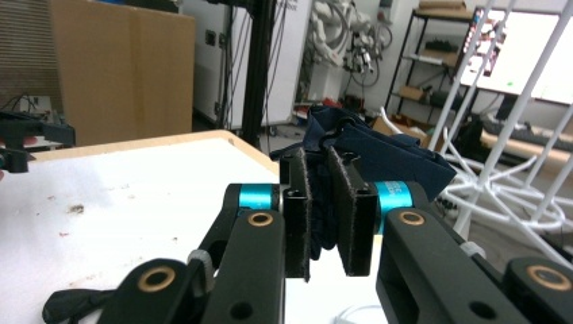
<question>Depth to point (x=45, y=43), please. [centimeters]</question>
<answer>195.9</answer>
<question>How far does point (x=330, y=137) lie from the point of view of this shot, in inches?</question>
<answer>6.1</answer>
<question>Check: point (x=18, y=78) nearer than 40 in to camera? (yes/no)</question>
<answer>No</answer>
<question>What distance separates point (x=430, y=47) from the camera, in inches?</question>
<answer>111.3</answer>
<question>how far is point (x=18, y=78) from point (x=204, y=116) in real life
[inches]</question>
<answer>48.6</answer>
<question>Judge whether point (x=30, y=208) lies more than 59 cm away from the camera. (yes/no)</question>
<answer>No</answer>
